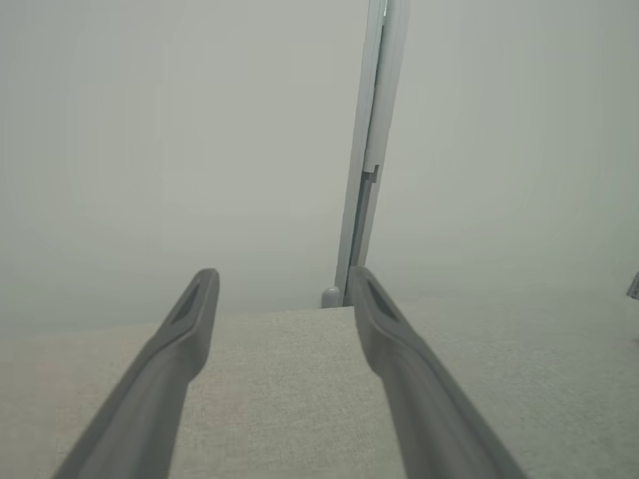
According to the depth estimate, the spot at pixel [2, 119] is forty-two centimetres from the camera.
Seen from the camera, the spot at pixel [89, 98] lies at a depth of forty-six centimetres.
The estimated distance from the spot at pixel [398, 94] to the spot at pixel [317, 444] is sixty centimetres.
